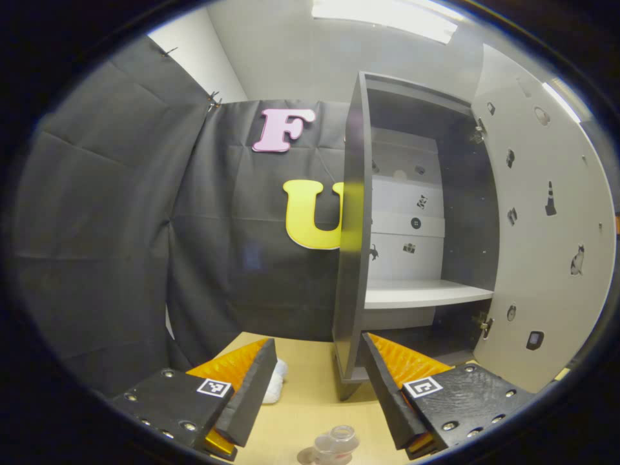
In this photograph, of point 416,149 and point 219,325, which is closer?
point 416,149

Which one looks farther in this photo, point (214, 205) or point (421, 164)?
point (214, 205)

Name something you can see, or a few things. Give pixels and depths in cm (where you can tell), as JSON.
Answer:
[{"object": "clear bottle", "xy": [334, 445]}, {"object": "pale wooden worktop", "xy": [300, 413]}, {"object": "cabinet", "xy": [416, 213], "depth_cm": 66.8}]

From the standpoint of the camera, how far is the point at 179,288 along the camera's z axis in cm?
79.6

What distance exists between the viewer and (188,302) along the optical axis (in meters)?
0.801

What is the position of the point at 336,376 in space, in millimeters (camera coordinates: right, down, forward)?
(78, 519, 502)

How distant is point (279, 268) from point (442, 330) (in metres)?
0.684

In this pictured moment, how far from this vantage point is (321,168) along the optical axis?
2.982ft

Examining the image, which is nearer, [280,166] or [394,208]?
[394,208]

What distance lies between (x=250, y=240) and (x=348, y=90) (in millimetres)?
2549

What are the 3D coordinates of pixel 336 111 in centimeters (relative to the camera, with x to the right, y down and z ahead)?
(14.8, -79.9, 99.9)

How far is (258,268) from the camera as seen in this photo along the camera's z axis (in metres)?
0.828

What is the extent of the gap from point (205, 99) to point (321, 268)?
53.11 inches

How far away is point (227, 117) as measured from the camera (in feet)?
3.187

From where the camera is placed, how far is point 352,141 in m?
0.525

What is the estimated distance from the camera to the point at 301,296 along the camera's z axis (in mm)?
806

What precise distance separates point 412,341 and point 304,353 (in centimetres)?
39.9

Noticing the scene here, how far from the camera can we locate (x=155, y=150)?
2.168 ft
